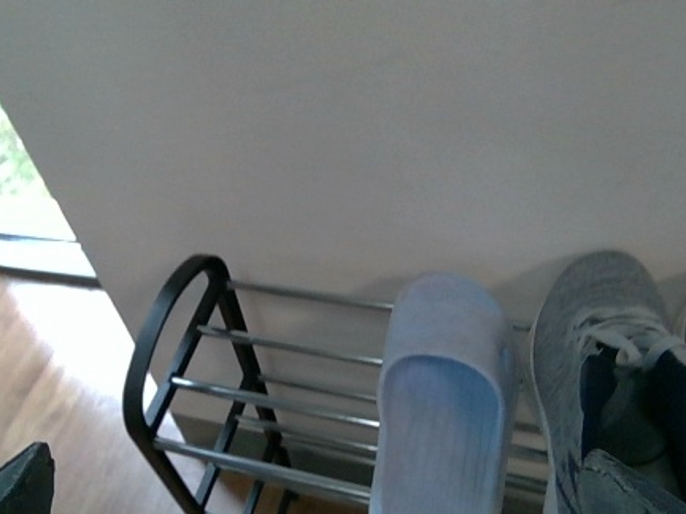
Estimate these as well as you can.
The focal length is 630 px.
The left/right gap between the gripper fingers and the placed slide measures 5 inches right.
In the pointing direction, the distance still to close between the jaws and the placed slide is 11 inches.
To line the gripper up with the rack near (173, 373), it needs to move 3 inches left.
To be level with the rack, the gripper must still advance 14 inches.
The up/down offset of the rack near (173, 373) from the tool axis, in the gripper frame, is 9 inches down.
